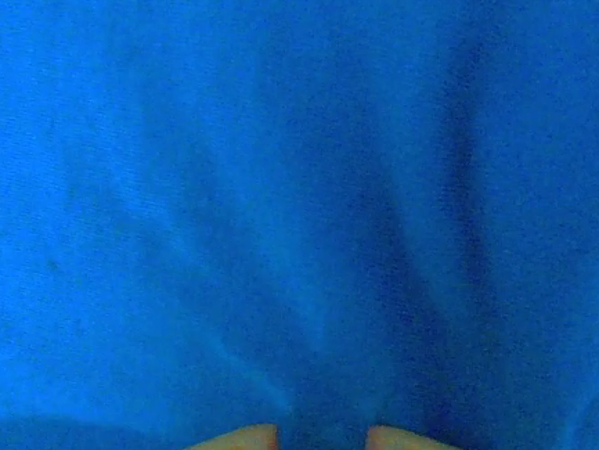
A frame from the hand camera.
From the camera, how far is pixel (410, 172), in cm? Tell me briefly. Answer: From the lens, pixel (410, 172) is about 8.1 centimetres away.
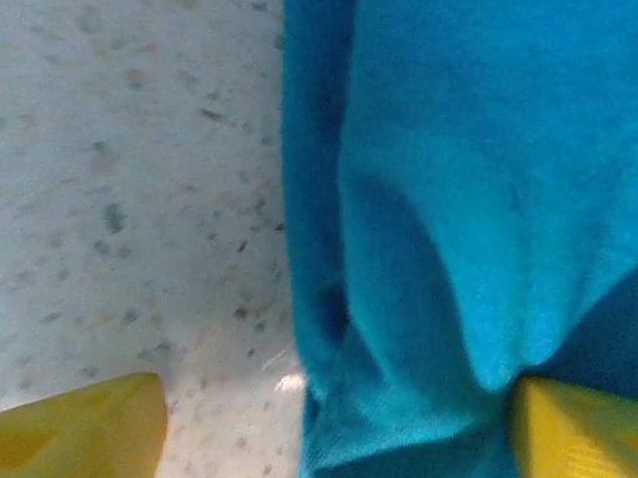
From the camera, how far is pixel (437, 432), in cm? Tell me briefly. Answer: From the lens, pixel (437, 432) is about 9.4 centimetres away.
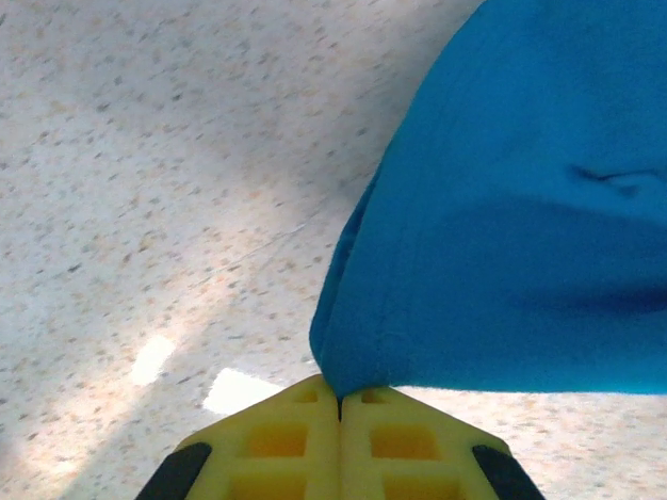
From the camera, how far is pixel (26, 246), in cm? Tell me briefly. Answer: From the lens, pixel (26, 246) is about 20.1 centimetres away.
